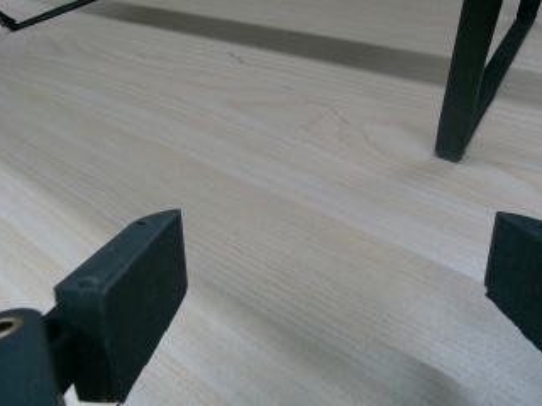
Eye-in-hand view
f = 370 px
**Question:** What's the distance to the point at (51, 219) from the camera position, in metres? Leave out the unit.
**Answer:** 0.141

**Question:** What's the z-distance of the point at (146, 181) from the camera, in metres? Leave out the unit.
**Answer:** 0.148

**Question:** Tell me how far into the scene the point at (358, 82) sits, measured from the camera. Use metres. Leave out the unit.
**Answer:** 0.182

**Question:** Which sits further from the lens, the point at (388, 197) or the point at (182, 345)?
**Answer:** point at (388, 197)

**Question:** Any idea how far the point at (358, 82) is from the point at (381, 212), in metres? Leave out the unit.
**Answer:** 0.091

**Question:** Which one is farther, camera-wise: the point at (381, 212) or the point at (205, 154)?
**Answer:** point at (205, 154)

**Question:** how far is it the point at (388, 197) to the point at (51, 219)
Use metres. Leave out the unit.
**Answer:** 0.122

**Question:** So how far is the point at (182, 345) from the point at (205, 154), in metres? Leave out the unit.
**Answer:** 0.082

